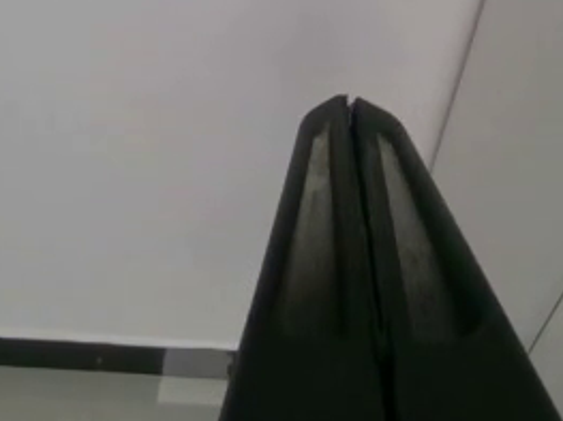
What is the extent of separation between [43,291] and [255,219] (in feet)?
0.779

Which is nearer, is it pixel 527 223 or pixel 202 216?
pixel 527 223

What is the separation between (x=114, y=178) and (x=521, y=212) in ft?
1.135

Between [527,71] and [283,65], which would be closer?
[527,71]

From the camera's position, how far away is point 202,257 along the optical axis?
2.205ft

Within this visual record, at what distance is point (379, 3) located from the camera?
18.97 inches

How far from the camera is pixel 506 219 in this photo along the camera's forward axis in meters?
0.422

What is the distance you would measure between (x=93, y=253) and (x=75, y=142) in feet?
0.448

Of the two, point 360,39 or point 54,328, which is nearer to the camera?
point 360,39

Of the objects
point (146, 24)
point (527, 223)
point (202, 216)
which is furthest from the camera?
point (202, 216)

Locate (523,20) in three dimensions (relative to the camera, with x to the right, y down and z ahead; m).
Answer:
(0.141, -0.112, 0.397)

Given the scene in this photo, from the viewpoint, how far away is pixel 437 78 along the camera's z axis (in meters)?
0.525

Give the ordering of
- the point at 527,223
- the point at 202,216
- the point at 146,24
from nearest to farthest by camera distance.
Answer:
the point at 527,223, the point at 146,24, the point at 202,216

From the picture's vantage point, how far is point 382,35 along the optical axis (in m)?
0.500

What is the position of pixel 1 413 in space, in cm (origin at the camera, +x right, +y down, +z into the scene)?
(-30.0, 21.5, 76.4)

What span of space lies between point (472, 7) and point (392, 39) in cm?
6.0

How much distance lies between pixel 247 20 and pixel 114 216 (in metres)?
0.237

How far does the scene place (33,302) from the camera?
0.721m

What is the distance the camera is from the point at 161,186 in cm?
60.5

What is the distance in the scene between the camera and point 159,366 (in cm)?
79.2

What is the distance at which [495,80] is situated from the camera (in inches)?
17.51

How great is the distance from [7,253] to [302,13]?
373 mm

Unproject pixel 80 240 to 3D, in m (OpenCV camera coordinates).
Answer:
(-0.188, 0.026, 0.654)
